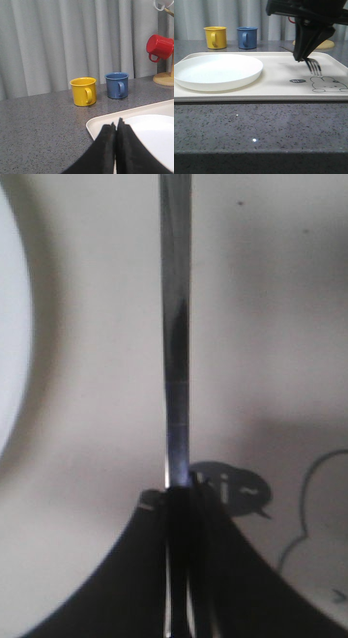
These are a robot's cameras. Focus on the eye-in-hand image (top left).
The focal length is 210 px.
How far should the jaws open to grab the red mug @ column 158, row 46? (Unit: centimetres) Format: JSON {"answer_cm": 9.4}
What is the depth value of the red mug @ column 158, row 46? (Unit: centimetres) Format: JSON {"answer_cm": 68.9}
